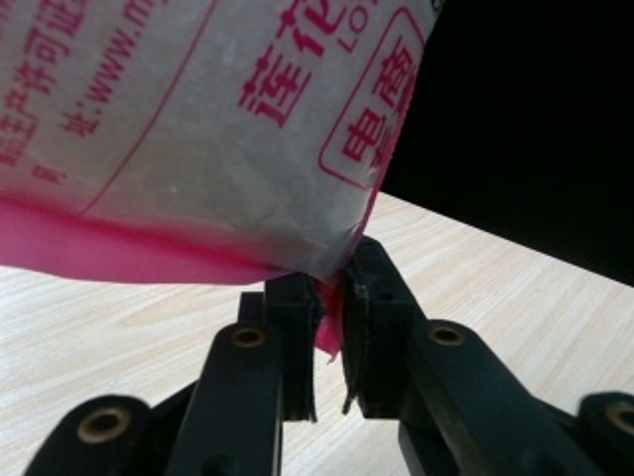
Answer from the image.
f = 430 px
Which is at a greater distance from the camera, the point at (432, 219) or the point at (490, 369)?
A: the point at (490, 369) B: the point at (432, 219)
B: the point at (432, 219)
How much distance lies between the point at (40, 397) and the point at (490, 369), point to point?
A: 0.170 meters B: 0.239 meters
A: 0.170 meters
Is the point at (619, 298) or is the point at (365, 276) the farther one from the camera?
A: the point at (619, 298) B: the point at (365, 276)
A: the point at (619, 298)
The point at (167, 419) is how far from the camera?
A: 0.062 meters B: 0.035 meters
A: 0.062 meters
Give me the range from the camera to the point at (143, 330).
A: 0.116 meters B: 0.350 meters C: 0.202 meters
C: 0.202 meters
